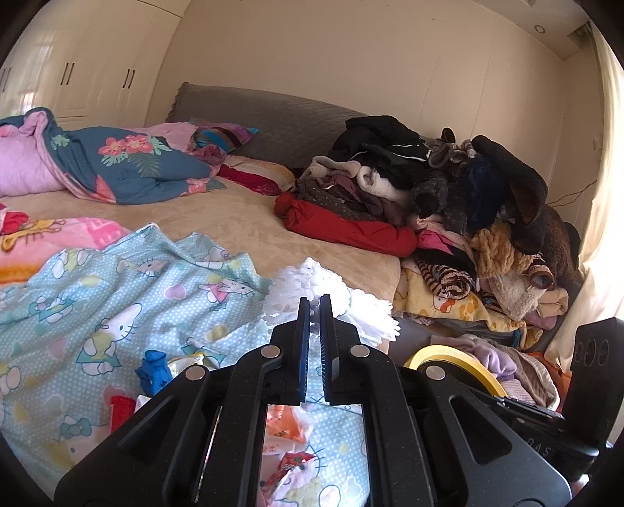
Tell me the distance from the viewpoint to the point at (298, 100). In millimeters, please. That's 1438 mm.
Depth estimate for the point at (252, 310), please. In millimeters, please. Somewhere near 357 mm.
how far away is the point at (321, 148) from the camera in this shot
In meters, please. It's about 1.38 m away.
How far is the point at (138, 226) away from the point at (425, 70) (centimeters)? Around 187 cm.
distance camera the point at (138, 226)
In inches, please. Somewhere near 20 in.
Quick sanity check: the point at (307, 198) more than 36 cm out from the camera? Yes.
